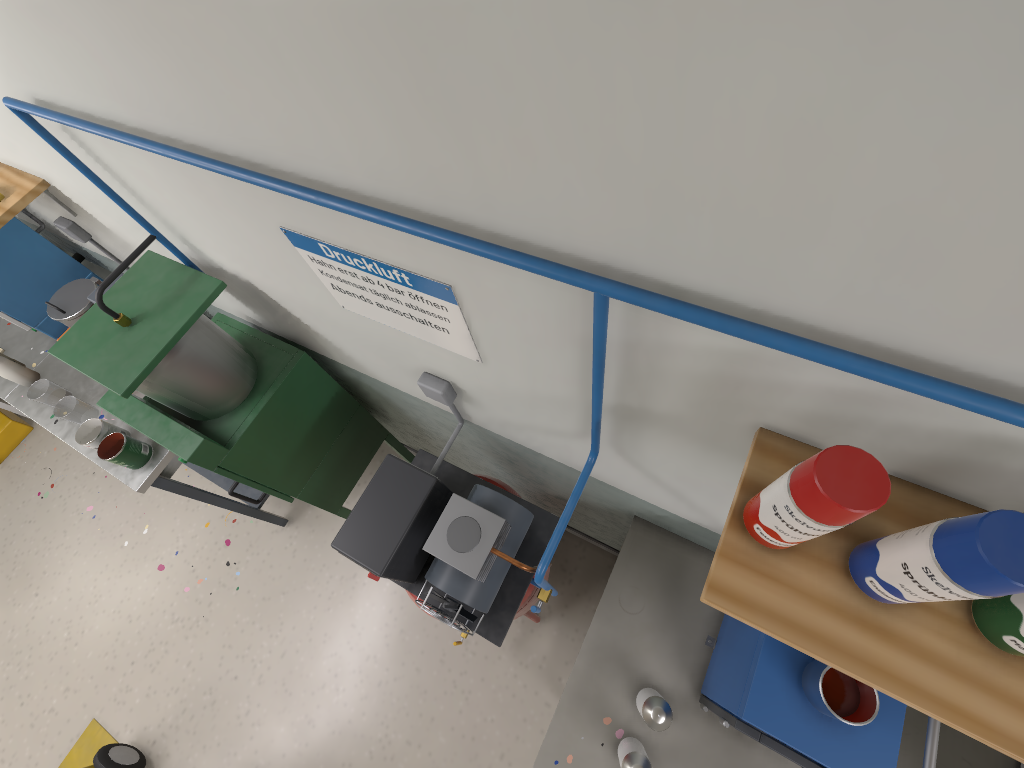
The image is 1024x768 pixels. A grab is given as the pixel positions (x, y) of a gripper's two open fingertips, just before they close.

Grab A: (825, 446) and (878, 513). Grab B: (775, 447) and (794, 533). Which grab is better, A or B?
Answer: A

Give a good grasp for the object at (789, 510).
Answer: [[801, 450], [866, 529]]

